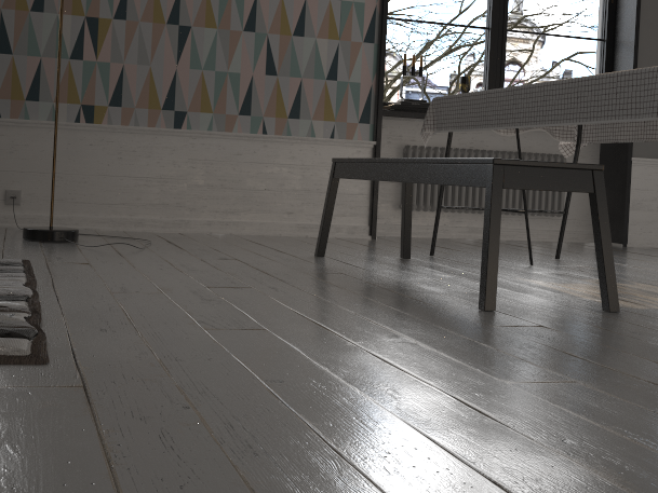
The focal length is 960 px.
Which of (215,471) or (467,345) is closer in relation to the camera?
(215,471)

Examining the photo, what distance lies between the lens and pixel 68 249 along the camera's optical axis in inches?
161

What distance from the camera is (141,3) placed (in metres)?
5.31

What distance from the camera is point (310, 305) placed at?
9.13ft

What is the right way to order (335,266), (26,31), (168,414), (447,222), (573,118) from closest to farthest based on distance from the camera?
(168,414) < (573,118) < (335,266) < (26,31) < (447,222)

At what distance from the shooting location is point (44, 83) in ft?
17.0

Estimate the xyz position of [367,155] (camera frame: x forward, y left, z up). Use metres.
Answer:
(5.82, -0.24, 0.55)

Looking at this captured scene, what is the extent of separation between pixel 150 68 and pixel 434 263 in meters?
2.10

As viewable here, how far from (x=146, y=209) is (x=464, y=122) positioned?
6.57 ft

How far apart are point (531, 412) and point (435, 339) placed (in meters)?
0.69

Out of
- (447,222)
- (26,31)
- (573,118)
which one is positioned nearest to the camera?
(573,118)

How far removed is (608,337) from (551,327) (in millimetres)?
165

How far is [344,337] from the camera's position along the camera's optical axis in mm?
2281

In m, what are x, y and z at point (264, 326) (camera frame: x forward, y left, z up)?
(2.38, 0.16, -0.20)

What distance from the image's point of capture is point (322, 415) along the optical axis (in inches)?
60.5

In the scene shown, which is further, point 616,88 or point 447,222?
point 447,222

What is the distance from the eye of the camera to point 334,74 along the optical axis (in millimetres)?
5708

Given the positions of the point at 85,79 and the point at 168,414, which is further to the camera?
the point at 85,79

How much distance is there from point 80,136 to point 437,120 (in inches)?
79.1

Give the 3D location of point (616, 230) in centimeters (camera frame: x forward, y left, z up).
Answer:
(648, -192, 11)

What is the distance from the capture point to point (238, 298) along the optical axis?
2.85m

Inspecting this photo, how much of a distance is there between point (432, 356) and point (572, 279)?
204 cm

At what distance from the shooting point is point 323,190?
575 centimetres
